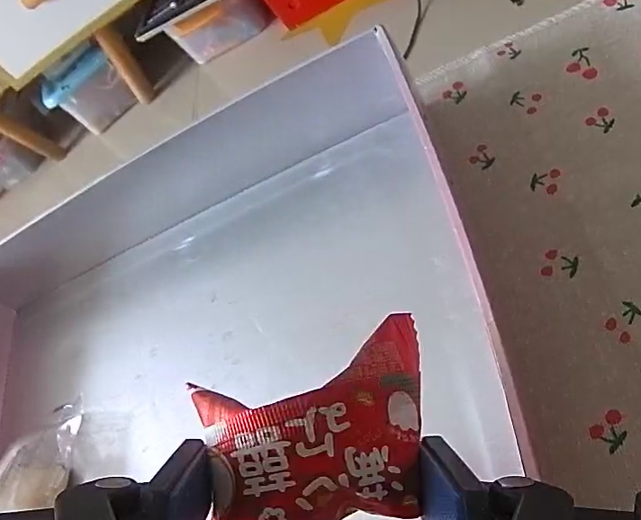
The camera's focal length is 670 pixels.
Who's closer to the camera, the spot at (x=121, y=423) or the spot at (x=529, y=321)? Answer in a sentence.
The spot at (x=529, y=321) is closer.
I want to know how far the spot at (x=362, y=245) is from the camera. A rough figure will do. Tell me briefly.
Somewhere near 25 cm.
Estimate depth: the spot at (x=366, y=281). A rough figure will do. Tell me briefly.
About 24 cm from the camera.
